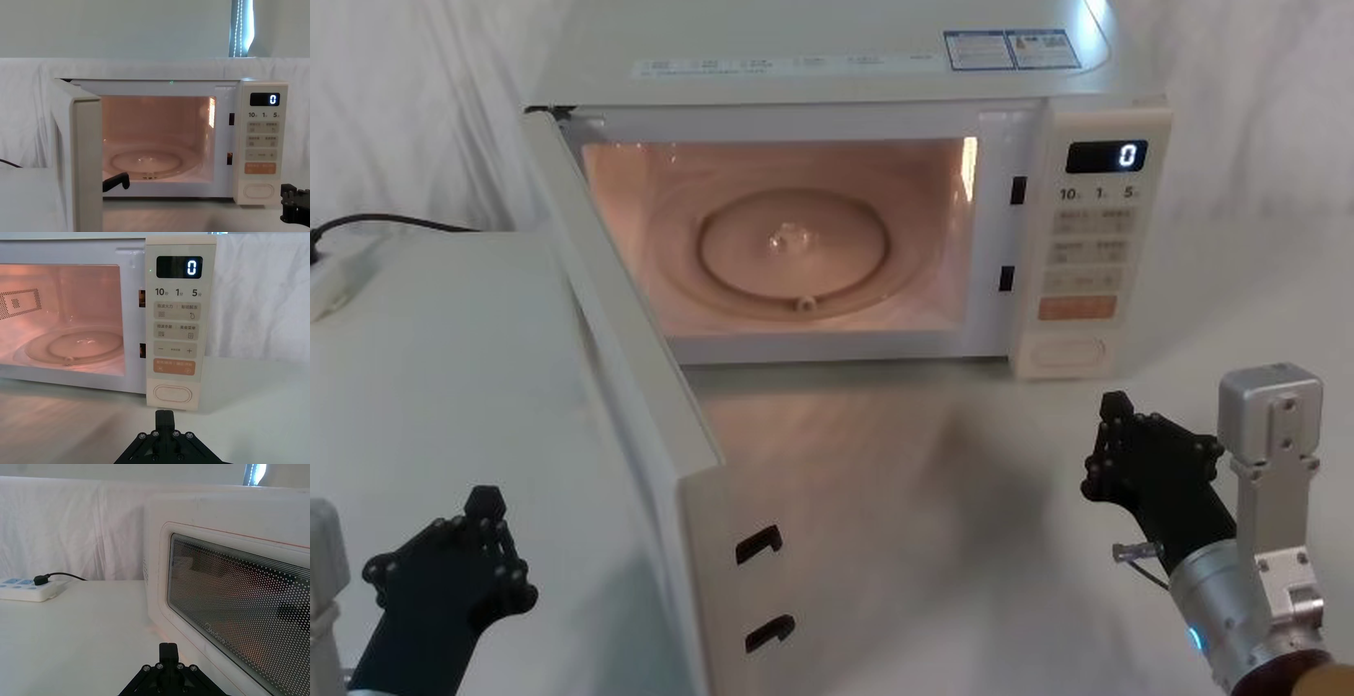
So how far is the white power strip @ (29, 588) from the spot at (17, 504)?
297 millimetres
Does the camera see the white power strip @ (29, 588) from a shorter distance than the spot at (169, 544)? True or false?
false
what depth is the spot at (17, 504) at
586 millimetres
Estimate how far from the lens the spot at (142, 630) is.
380 millimetres
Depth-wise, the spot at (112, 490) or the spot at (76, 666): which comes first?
the spot at (76, 666)
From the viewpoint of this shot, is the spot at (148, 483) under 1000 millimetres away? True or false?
true
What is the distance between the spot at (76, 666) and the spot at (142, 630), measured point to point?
134 millimetres
